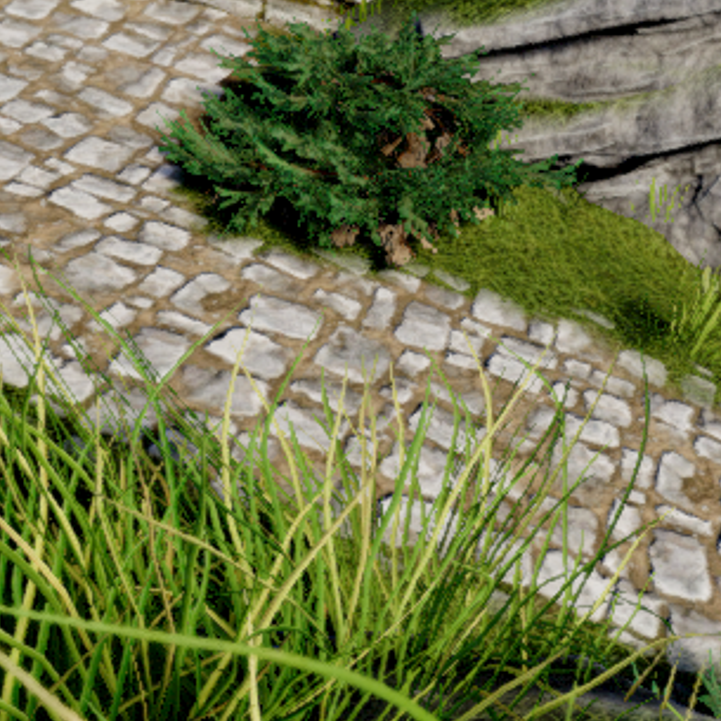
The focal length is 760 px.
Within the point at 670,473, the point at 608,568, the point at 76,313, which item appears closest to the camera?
the point at 608,568

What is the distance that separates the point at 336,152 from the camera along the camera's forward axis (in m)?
4.84

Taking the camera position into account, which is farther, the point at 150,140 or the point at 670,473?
the point at 150,140

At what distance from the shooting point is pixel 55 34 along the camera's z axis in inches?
244

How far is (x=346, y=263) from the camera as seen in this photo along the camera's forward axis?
15.7 ft

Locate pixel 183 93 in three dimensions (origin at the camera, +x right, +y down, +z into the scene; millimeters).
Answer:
(-1233, -1917, 5863)

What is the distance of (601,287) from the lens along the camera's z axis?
5069 millimetres

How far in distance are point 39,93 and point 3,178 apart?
1.09 meters

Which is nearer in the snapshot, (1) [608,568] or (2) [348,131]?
(1) [608,568]

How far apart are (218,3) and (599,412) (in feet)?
15.5

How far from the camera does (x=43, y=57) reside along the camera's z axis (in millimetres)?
5989

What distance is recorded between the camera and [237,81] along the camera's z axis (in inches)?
235

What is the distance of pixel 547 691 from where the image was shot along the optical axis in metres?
1.36

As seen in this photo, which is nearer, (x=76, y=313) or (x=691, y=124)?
(x=76, y=313)

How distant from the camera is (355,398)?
392cm

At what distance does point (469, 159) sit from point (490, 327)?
112 cm

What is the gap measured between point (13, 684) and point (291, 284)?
352 cm

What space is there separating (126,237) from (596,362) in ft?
9.37

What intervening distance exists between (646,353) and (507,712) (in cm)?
375

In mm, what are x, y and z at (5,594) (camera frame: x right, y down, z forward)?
(-586, 401, 1348)

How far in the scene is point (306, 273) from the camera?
466 centimetres

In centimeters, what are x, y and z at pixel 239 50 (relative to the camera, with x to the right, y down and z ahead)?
(-88, -238, 622)

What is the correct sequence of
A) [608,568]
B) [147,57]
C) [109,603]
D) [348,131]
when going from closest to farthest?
[109,603] < [608,568] < [348,131] < [147,57]
